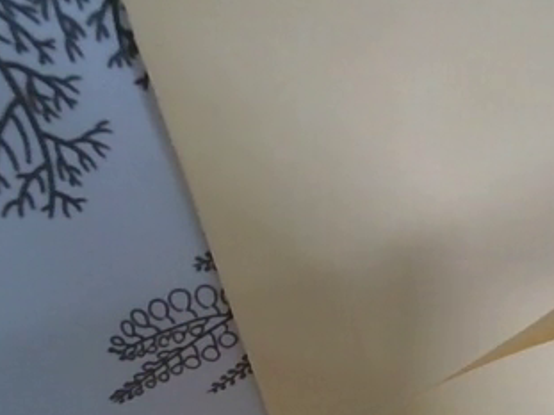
When you look at this picture and think about how far things are from the camera, which would you say is nearer, pixel column 512, row 358 or pixel column 148, row 173?
[A] pixel column 512, row 358 [B] pixel column 148, row 173
B
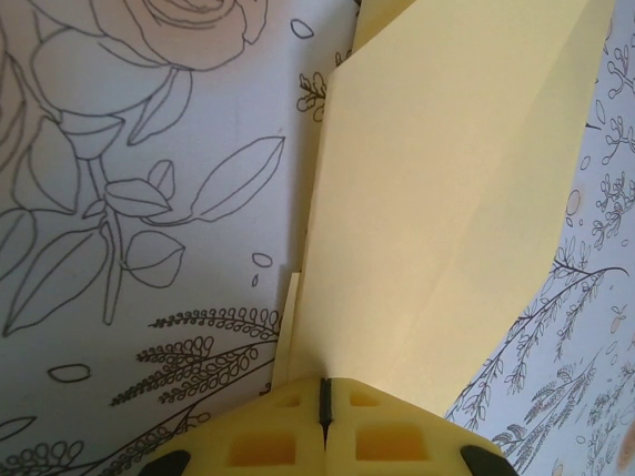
When you look at this picture and think about how far things are from the camera, which would you say is nearer, pixel column 489, row 404 or pixel column 231, row 322?
[A] pixel column 489, row 404 [B] pixel column 231, row 322
B
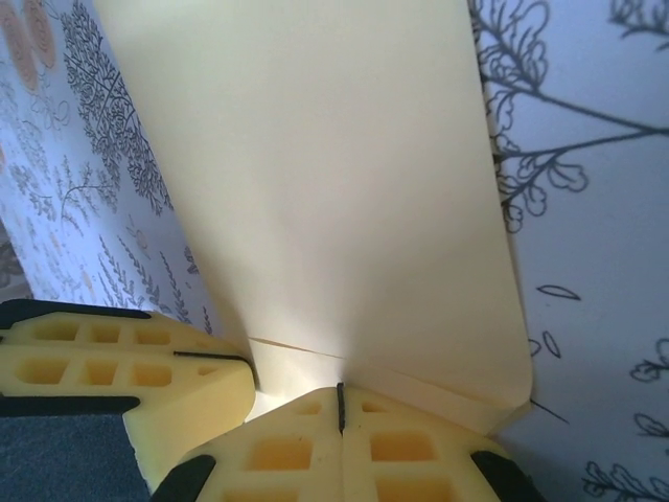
When you look at this picture and think about how far things are from the camera, which would you say is nearer, pixel column 205, row 164 or pixel column 649, row 344?
[A] pixel column 649, row 344 [B] pixel column 205, row 164
A
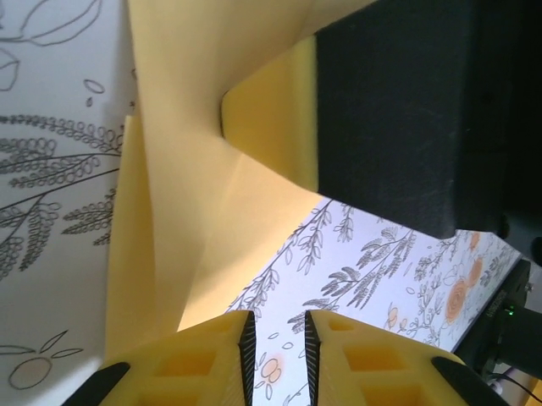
When you look at this picture and think about how far things are from the camera, which would you say is nearer, pixel column 59, row 277 or pixel column 450, row 342?
[A] pixel column 450, row 342 [B] pixel column 59, row 277
B
